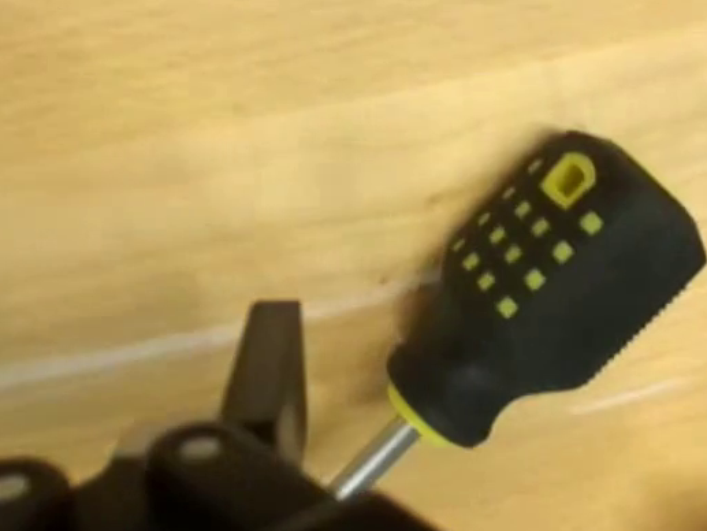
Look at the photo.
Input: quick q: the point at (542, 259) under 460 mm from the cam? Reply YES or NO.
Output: YES
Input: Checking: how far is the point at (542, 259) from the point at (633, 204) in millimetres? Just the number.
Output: 25
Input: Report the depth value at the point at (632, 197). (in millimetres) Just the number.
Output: 228
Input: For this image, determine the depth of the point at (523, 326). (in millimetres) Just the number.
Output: 239
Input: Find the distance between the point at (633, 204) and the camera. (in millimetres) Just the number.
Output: 228
